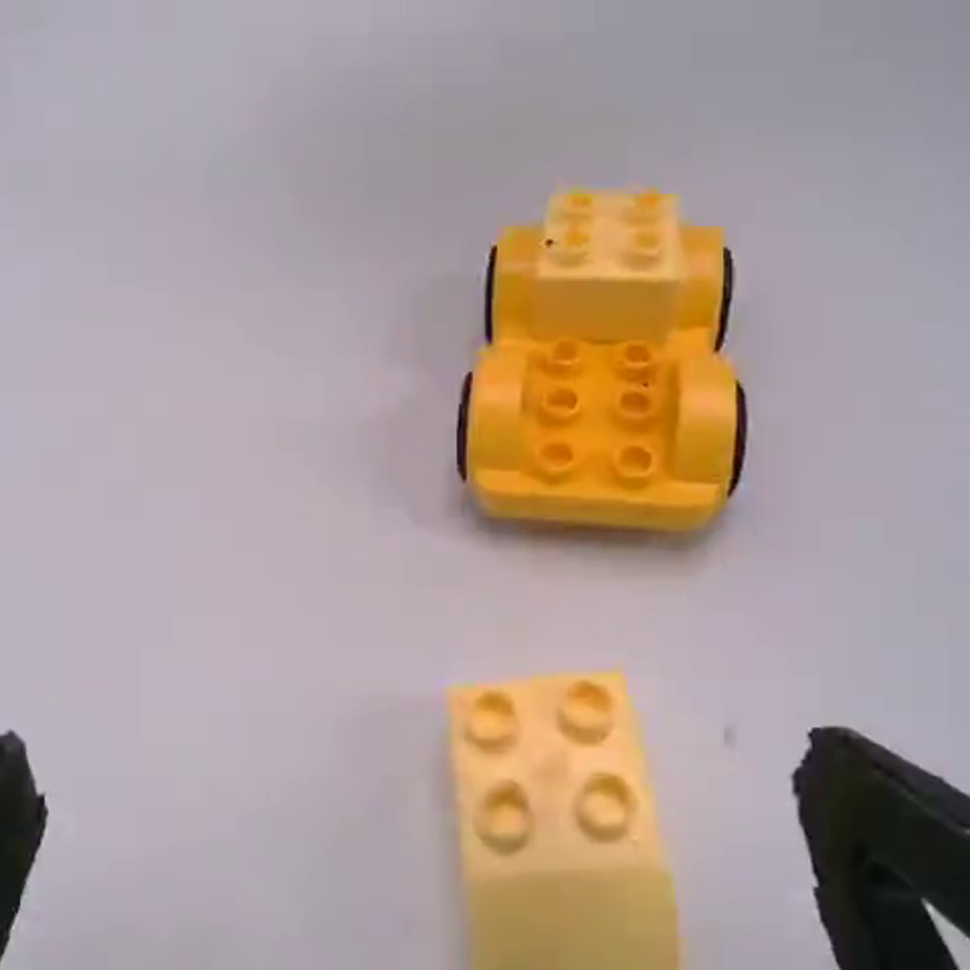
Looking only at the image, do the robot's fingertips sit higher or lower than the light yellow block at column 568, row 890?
higher
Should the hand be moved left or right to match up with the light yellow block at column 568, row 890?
right
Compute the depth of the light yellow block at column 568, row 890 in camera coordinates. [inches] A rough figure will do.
5 in
